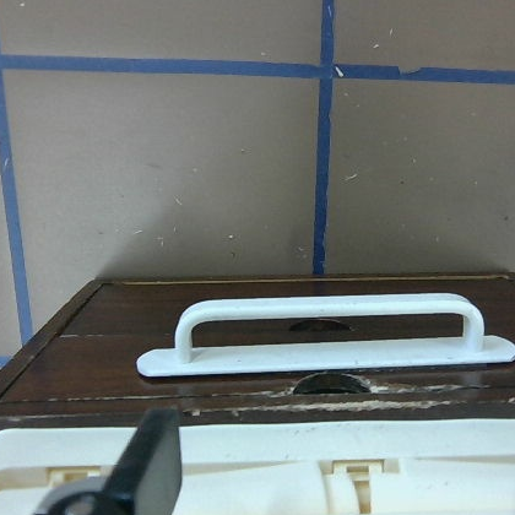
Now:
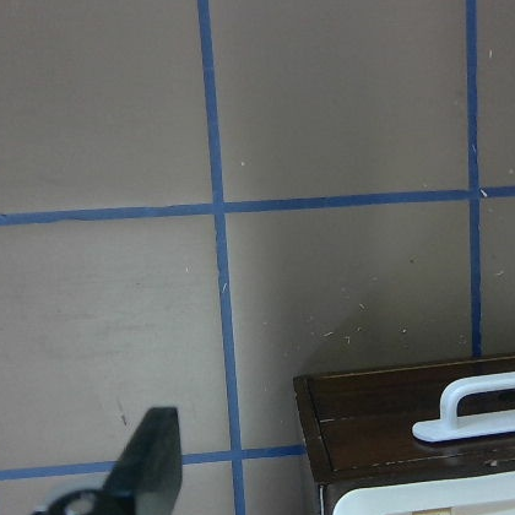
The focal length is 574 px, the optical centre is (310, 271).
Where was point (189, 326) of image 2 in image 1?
out of view
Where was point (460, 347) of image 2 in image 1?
[298, 262]
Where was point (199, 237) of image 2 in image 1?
out of view
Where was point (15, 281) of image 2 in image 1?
out of view
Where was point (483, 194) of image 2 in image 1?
[338, 72]
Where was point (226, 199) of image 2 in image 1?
[3, 50]
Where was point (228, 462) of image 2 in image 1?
hidden
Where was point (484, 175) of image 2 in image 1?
[341, 49]
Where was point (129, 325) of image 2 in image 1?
out of view
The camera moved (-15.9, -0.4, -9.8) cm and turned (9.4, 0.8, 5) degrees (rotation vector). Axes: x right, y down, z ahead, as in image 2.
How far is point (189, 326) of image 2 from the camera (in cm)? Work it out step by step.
In image 1: out of view, so can't triangulate
Depth by eye ~ 53.5 cm
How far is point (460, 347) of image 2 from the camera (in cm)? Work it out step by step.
In image 1: (298, 262)
Lens distortion: small
Without the rotation = (298, 262) rotated by (-9.4, -0.8, -5) degrees = (293, 358)
Disparity in x = 293 - 460 = -167 px
Pixels from centre = 293 - 310 = -17 px
Depth = (focal length * move right - pixels from centre * move ahead) / disparity = (574 * (-15.9) - (-17) * (-9.8)) / (-167) = (-9126.6 - 166.6) / (-167) = -9293.2 / (-167) = 55.6 cm
